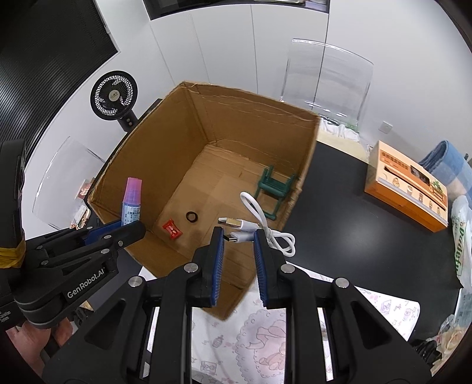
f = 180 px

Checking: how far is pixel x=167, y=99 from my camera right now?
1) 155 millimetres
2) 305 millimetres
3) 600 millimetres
2
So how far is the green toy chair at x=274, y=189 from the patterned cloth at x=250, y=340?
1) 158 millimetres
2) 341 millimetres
2
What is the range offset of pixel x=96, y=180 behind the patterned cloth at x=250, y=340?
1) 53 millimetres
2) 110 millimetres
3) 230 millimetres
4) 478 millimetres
3
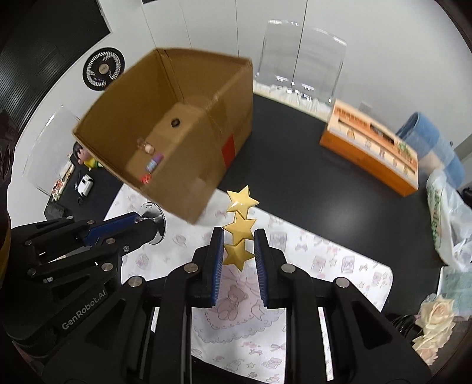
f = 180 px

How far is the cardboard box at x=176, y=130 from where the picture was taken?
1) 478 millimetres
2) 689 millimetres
1
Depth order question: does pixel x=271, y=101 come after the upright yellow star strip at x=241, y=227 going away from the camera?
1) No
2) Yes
2
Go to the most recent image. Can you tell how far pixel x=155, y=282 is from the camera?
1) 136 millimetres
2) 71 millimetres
2
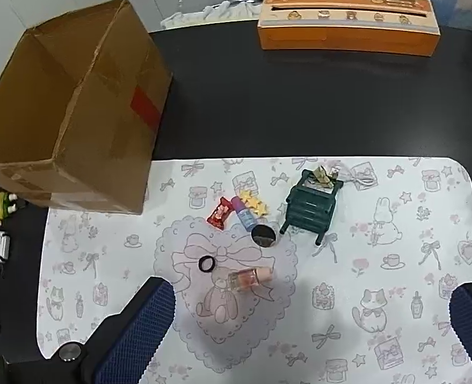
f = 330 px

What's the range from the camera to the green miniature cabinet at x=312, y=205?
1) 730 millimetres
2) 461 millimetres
2
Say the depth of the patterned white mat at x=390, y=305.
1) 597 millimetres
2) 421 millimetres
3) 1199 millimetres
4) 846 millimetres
2
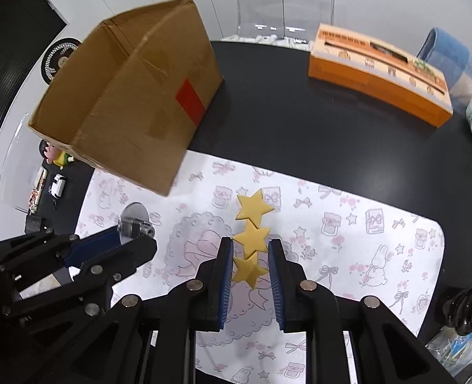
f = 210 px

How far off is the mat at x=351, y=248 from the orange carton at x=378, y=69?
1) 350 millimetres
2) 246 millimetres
1
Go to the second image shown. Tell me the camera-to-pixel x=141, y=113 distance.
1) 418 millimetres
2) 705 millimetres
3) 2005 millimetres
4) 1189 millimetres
1
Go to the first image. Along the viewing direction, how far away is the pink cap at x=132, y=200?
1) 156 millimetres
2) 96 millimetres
1
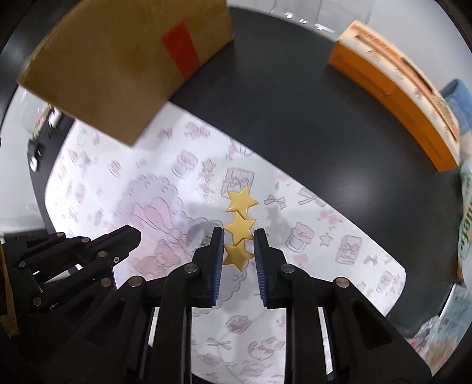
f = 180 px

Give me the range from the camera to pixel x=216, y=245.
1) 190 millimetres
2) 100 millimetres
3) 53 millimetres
2
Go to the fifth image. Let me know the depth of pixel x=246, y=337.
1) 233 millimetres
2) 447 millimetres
1
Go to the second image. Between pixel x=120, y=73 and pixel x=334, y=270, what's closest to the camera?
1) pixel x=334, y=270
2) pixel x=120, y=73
1
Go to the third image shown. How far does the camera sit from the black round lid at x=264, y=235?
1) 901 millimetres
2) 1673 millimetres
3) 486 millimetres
3
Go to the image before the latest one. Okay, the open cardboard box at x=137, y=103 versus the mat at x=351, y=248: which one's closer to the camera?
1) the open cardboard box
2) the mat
1
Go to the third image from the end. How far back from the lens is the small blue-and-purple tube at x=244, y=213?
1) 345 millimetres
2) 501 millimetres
2
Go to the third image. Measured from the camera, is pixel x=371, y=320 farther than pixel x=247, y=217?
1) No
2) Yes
1
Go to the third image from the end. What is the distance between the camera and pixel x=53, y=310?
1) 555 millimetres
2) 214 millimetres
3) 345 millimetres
1
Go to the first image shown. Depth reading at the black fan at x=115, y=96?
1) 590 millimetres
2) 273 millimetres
1
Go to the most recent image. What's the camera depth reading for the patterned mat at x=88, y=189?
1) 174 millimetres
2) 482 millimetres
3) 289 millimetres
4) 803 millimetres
3
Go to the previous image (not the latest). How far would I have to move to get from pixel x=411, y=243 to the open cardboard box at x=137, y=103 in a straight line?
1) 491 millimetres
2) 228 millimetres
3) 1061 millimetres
1
